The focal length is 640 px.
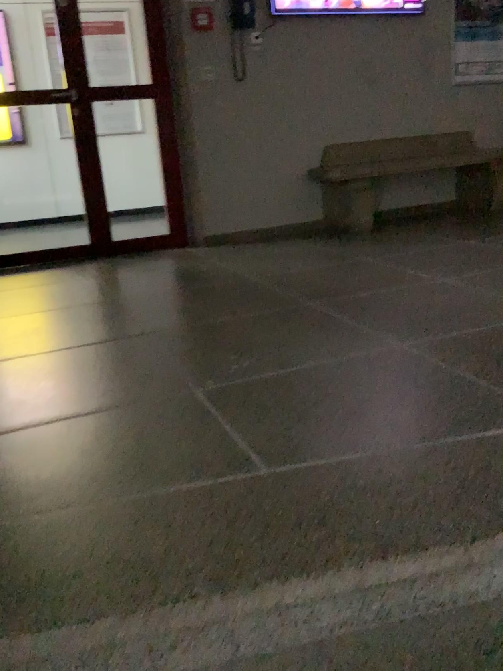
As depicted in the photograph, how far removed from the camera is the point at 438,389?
178 cm

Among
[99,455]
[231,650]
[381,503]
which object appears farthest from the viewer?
[99,455]

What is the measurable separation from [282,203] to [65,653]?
13.1 ft

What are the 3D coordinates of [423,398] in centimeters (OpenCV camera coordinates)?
(46, 17, 173)

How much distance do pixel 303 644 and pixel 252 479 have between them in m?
0.34

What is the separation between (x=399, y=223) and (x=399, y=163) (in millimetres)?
453

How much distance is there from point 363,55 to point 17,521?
4349 mm

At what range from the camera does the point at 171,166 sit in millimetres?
4378

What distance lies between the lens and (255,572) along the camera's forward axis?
3.60ft

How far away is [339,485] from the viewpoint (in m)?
1.34

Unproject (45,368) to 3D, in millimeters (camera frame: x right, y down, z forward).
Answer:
(-707, 111, 2214)

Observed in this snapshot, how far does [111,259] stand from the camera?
4.14 m

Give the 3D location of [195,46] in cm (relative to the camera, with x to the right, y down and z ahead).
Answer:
(-38, -194, 425)

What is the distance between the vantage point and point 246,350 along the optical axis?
2.22 metres

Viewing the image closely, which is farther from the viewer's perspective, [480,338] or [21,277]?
[21,277]

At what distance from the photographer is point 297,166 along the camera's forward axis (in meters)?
4.71

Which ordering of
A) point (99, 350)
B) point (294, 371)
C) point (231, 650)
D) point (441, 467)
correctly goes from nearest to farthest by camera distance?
point (231, 650) < point (441, 467) < point (294, 371) < point (99, 350)

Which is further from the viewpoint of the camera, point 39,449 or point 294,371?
point 294,371

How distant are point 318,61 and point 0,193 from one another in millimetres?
2412

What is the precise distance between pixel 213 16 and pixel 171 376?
10.4 feet

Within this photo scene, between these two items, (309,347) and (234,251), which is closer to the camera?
(309,347)

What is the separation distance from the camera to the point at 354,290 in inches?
115

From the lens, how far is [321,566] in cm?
112
